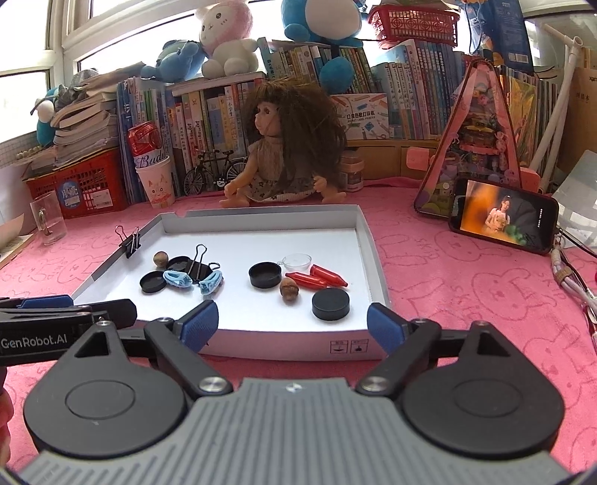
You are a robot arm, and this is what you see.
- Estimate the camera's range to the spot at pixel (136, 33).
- 22.7 inches
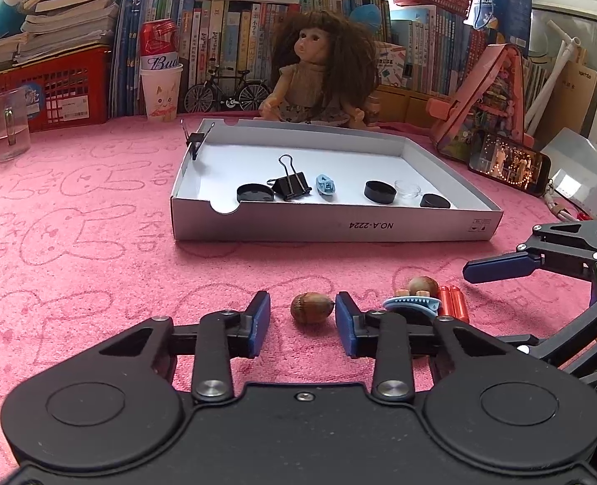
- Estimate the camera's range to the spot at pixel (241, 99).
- 21.4 inches
